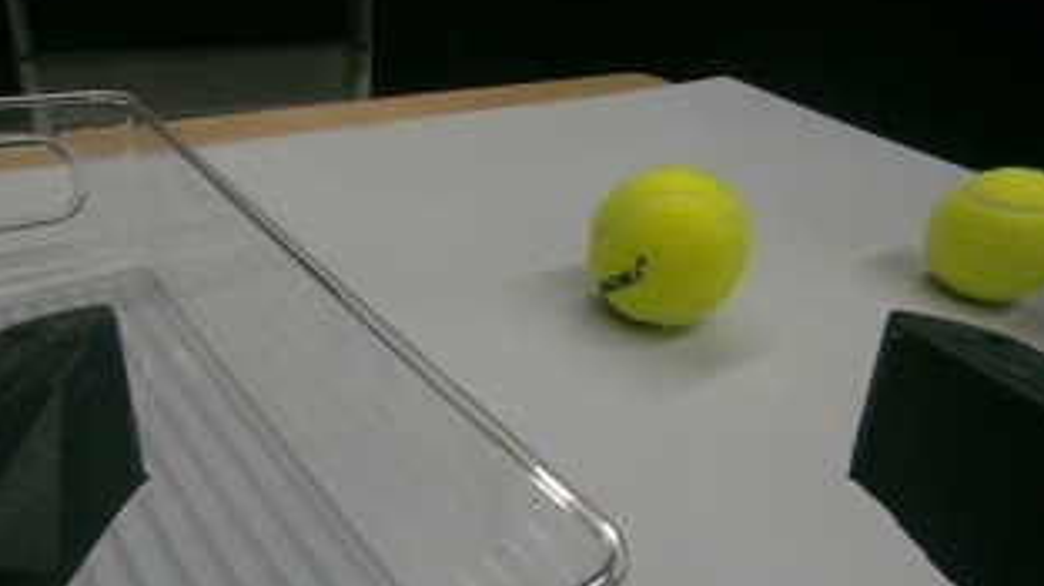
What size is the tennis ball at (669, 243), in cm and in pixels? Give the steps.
Actual size ≈ 6.4 cm
Edge pixels: (669, 165), (669, 323)
Apparent size = 323 − 165 = 158 px
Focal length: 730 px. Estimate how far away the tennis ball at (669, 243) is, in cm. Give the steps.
Distance = focal length × actual size ÷ apparent size = 730 × 6.4 ÷ 158 = 29.6 cm
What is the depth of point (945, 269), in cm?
36.9
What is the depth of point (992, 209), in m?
0.347
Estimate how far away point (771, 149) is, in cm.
55.0
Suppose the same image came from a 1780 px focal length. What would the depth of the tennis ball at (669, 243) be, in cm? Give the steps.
Distance = focal length × actual size ÷ apparent size = 1780 × 6.4 ÷ 158 = 72.1 cm
